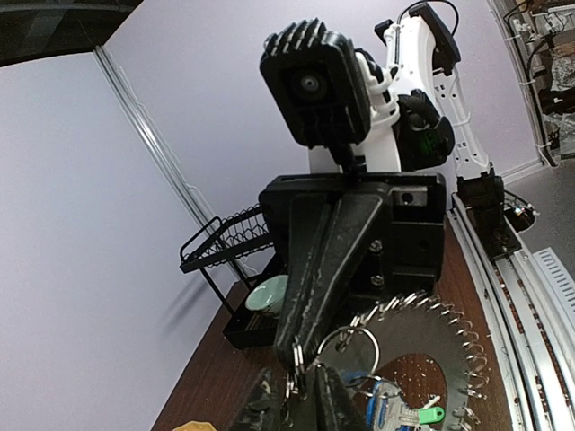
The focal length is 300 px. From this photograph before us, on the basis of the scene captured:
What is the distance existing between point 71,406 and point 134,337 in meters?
0.234

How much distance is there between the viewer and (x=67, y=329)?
1.586 feet

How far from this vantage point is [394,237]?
5.98 inches

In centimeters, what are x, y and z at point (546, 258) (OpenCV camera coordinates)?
(43.4, 5.9, 39.8)

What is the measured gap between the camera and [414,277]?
0.151 metres

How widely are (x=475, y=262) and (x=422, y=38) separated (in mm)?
410

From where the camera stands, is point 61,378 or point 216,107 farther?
point 216,107

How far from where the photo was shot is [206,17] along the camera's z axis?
25.80 inches

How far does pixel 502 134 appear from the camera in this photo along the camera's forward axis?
63.0cm

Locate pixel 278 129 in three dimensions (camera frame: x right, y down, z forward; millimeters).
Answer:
(-49, -252, 780)

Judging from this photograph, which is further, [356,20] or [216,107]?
[216,107]

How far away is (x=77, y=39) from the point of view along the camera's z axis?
1991 millimetres

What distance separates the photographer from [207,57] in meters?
0.717

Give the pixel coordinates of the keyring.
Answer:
(351, 351)

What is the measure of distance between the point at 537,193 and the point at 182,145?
978 mm

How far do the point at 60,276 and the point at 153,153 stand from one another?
0.502m

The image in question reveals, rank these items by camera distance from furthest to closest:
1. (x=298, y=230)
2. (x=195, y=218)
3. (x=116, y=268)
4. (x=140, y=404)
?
(x=195, y=218), (x=116, y=268), (x=140, y=404), (x=298, y=230)

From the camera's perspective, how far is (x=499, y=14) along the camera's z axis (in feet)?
1.561
